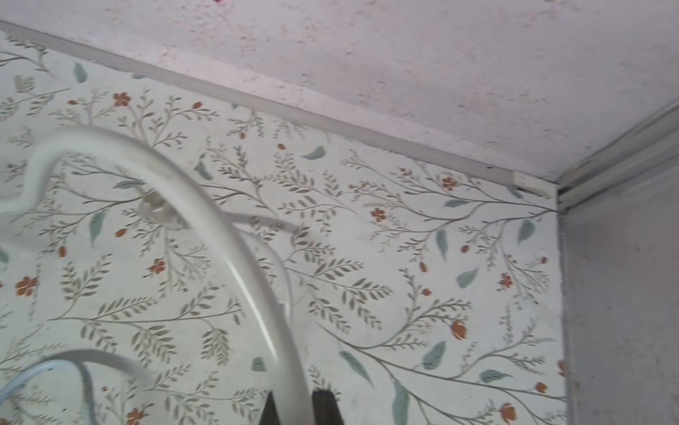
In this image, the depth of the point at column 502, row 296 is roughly 368 mm.
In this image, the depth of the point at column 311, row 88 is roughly 413 mm.
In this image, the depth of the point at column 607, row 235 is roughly 416 mm.
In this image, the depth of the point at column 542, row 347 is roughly 357 mm.
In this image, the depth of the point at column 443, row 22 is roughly 325 mm.
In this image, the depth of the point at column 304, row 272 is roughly 332 mm.
